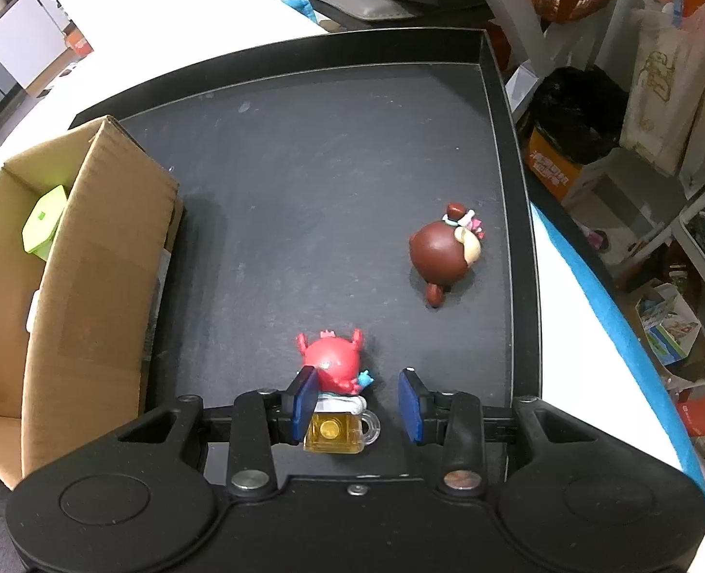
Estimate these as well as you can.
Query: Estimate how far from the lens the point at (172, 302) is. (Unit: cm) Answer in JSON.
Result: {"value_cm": 22.5}
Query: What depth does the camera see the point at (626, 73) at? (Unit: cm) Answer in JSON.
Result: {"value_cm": 43.0}
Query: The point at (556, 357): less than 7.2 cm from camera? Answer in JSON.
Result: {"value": false}
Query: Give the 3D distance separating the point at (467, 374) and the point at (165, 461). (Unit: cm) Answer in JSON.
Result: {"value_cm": 15.9}
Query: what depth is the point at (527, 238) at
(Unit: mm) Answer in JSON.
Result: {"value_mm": 169}
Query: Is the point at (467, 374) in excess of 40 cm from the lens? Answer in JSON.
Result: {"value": false}
